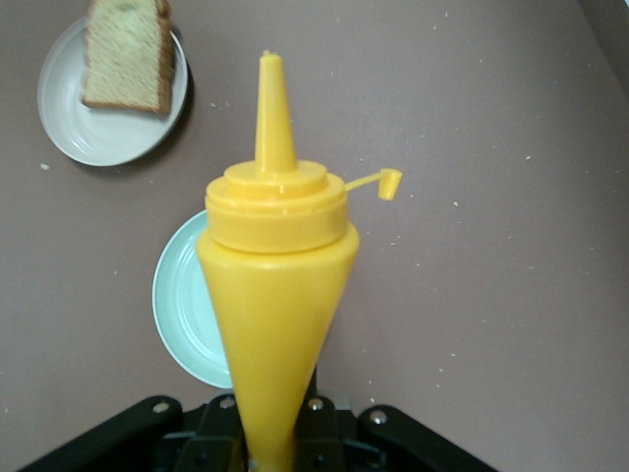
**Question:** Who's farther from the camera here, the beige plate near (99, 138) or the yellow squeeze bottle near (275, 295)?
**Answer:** The beige plate.

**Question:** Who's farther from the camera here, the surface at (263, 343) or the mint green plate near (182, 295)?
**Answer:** The mint green plate near (182, 295).

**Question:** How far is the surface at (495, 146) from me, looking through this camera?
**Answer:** Approx. 40.2 cm.

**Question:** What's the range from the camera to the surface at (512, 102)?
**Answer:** Approx. 40.4 cm.

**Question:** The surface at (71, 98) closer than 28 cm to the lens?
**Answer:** No.

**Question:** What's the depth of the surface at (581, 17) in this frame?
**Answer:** Approx. 40.2 cm.

